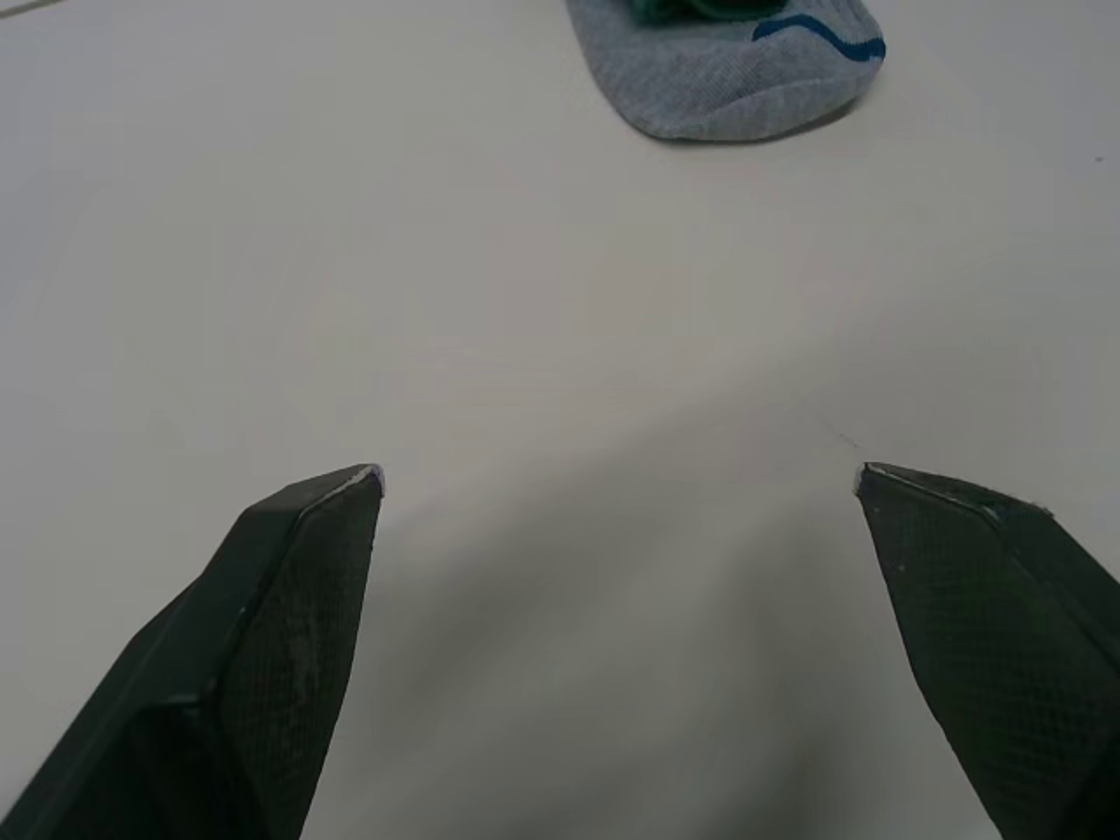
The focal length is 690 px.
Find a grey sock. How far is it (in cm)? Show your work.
Position in the image: (697, 79)
Edge pixels: (592, 70), (877, 70)
Size in the image = 877 - 592 = 285 px
Actual size: about 7.8 cm
Distance = focal length * actual size / size in the image = 690 * 7.8 / 285 = 18.9 cm
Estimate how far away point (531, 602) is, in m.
0.12
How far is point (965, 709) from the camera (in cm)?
7.4
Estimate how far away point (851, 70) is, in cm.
18.3
